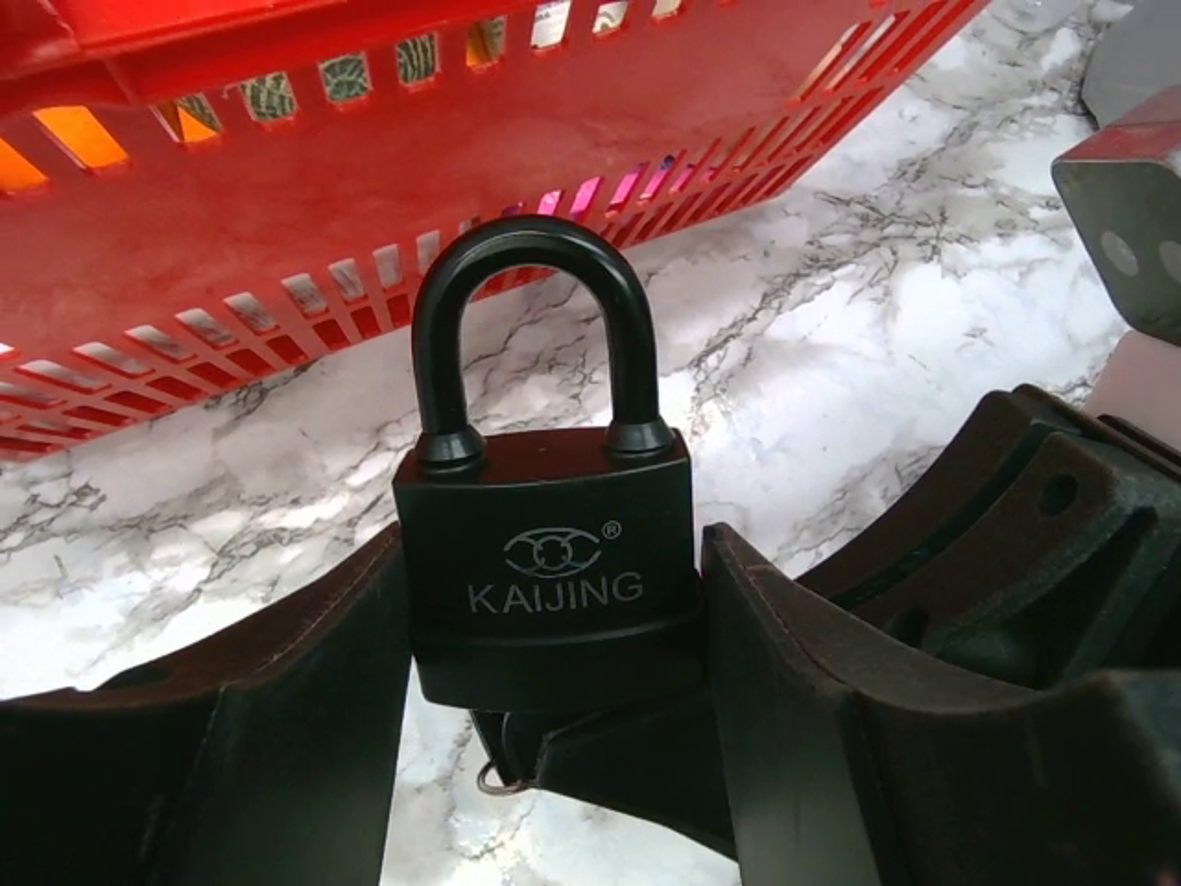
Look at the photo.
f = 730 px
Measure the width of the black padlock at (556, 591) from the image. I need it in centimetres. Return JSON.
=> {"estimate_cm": 5.3}
